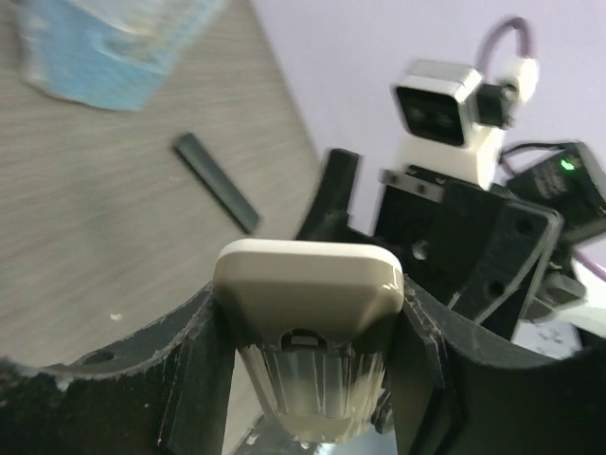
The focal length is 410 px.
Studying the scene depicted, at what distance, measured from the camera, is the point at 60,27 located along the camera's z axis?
35.3 centimetres

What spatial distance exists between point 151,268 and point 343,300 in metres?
0.360

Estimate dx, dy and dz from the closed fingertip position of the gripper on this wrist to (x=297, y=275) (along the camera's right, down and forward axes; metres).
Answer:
(-0.006, -0.007, -0.050)

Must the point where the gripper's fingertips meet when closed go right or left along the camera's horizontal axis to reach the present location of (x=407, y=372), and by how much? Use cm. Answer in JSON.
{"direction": "right", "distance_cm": 2.3}

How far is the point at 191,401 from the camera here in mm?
88

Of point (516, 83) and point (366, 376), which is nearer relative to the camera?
point (366, 376)

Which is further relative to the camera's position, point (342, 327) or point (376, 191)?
point (376, 191)

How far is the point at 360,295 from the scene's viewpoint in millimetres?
100

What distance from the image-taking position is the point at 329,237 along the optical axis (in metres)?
0.251

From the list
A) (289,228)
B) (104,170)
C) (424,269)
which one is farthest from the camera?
(289,228)

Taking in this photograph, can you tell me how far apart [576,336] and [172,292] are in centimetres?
46.8

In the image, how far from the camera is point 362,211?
82.5 cm

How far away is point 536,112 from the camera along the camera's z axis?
0.651 meters

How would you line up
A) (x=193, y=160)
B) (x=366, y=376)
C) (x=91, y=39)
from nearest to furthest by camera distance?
(x=366, y=376) → (x=91, y=39) → (x=193, y=160)

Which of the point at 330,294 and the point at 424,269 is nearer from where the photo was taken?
the point at 330,294

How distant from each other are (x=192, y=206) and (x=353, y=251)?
41.6 cm

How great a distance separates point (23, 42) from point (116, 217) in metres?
0.170

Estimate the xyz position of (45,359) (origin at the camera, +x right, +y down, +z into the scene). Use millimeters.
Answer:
(-196, 101, 321)

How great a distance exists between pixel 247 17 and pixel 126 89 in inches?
15.58

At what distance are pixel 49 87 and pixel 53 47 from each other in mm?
35

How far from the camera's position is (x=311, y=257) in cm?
10.1

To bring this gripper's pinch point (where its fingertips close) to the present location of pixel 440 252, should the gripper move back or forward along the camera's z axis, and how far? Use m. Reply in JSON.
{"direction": "forward", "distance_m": 0.077}

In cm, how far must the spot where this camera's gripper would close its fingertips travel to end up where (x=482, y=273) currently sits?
9.0

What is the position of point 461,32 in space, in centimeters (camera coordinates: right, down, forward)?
(26.1, -32.0, 65.5)

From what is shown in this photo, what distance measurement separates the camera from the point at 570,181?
0.785ft

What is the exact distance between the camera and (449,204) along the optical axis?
0.221 metres

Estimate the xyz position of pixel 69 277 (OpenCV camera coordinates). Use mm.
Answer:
(-196, 42, 353)
